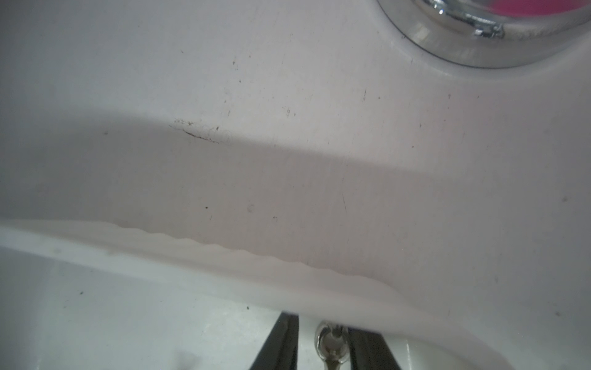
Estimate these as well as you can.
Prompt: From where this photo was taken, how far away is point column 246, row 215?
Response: 11.9 cm.

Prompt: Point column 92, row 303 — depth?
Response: That's 11.8 cm.

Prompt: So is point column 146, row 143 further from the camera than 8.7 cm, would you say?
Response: yes

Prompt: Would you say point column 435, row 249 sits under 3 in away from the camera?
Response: no

